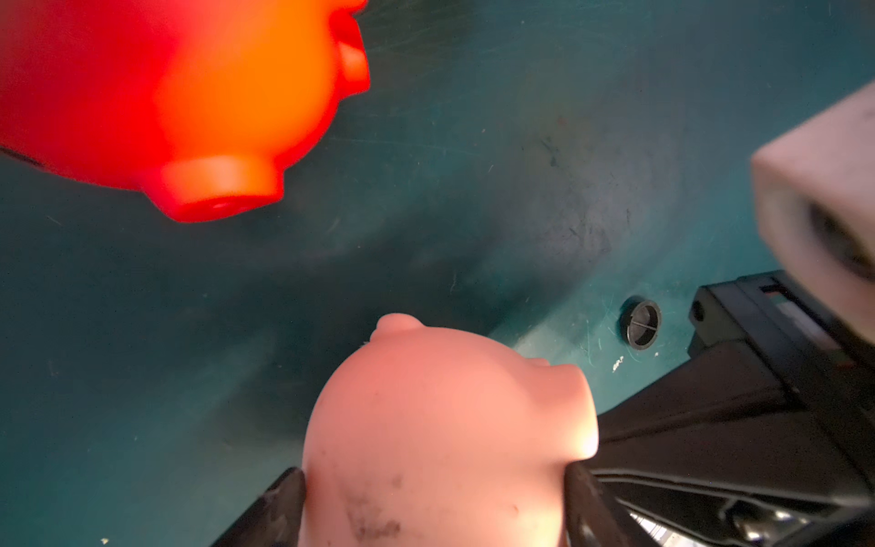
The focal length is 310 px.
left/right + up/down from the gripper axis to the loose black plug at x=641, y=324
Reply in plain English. It's 14.9 centimeters right and 3.6 centimeters down in the gripper's frame.
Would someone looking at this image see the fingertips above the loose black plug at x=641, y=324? No.
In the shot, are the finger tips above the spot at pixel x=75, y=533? Yes.
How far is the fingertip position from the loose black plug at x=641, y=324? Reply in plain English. The loose black plug at x=641, y=324 is 19.5 centimeters away.
